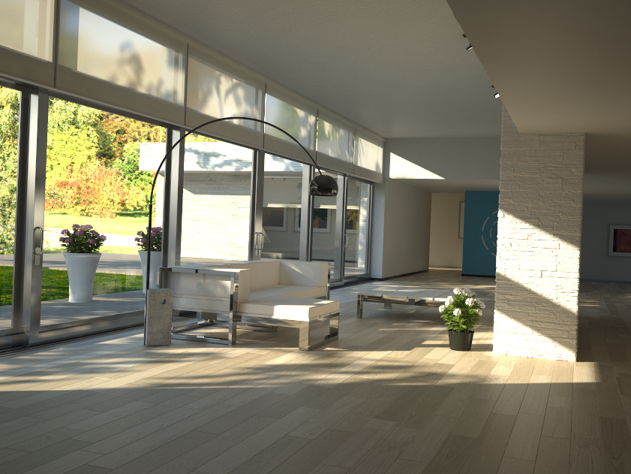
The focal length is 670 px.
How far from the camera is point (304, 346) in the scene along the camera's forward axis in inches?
224

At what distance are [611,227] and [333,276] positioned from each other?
8.58m

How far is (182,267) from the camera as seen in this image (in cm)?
618

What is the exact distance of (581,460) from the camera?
3101mm

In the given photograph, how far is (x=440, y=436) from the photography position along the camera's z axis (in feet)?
11.2

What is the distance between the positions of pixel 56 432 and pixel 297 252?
7.07 m

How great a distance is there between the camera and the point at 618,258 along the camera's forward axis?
54.5 ft

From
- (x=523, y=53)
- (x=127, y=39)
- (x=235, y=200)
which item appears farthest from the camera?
(x=235, y=200)

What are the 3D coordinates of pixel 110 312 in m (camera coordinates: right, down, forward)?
(-1.95, 0.72, 6.41)

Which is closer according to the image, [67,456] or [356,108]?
[67,456]

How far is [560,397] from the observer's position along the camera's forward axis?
170 inches

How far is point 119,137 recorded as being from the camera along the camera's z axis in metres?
6.42

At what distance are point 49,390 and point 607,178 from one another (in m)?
8.19

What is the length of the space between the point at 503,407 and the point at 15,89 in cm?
437

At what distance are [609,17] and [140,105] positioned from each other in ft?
15.6

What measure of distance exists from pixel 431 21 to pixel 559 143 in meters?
1.70

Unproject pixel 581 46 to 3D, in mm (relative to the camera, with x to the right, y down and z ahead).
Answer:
(1257, -900, 3090)

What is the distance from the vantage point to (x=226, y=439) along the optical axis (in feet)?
10.8

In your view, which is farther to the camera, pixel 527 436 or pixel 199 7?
pixel 199 7

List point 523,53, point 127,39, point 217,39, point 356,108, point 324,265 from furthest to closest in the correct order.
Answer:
point 356,108
point 324,265
point 217,39
point 127,39
point 523,53

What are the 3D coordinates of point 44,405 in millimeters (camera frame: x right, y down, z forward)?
(-1513, 939, 3786)

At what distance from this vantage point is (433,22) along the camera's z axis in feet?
20.6

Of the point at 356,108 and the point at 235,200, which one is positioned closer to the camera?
the point at 235,200
